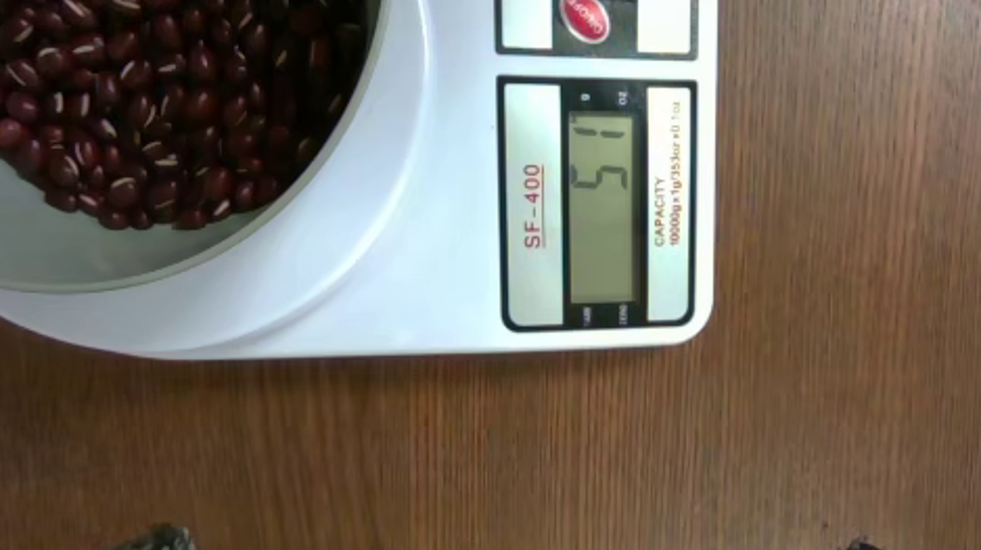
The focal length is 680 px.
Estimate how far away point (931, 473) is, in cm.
22.5
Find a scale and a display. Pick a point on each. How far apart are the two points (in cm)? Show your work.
Scale: pixel (492, 228), depth ≈ 18.5 cm
Display: pixel (603, 262), depth ≈ 19.1 cm
Offset across the image ≈ 3.2 cm
Depth offset = 19.1 - 18.5 = 0.6 cm
Total distance = √(offset across the image² + depth offset²) = √(3.2² + 0.6²) = 3.3 cm
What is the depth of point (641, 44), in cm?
18.6
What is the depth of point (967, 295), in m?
0.22
